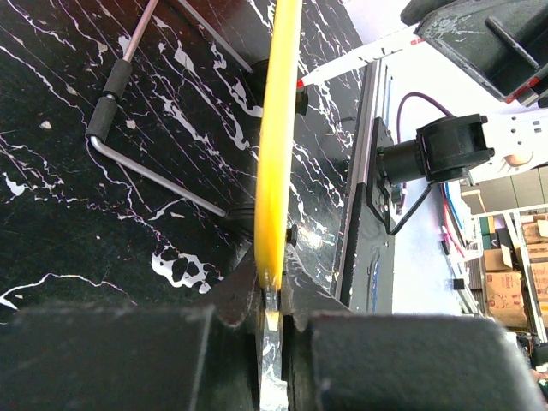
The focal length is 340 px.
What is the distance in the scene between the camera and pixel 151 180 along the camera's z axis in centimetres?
21.2

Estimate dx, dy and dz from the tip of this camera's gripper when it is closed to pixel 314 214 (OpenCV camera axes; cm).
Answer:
(4.5, -1.3, 21.7)

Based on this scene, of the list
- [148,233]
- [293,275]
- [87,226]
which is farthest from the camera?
[148,233]

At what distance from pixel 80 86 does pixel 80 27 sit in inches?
1.51

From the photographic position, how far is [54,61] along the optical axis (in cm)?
17.9

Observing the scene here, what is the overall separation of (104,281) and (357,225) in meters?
0.33

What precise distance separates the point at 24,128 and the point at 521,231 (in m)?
4.15

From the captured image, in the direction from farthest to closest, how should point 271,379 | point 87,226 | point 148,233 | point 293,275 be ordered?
point 271,379
point 148,233
point 87,226
point 293,275

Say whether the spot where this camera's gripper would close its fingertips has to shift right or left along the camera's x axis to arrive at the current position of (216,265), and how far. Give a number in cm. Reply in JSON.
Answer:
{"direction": "left", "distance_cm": 4.1}

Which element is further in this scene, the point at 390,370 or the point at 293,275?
the point at 293,275

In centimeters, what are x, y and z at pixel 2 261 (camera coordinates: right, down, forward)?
(-12.0, 2.3, 14.6)

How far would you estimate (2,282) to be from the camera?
0.14m

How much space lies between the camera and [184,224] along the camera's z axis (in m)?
0.23

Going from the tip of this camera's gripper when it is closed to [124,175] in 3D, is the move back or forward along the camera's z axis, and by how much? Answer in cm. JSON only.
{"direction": "forward", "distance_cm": 4.9}

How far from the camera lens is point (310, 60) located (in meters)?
0.43

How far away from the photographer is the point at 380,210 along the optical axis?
501 millimetres

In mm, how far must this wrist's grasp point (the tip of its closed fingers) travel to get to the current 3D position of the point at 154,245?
92

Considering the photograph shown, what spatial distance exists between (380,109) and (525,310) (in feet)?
11.82

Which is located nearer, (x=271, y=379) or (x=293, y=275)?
(x=293, y=275)

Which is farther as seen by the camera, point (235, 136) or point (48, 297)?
point (235, 136)

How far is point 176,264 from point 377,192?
36.1 centimetres

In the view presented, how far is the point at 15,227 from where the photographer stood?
151 millimetres

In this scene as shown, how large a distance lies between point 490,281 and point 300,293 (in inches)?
159.36

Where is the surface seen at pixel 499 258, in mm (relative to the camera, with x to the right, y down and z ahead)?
(2338, 516, 3442)

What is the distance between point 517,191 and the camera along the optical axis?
10.687ft

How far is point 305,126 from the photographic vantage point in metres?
0.39

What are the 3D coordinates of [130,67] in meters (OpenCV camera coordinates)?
(-0.093, -0.091, 0.213)
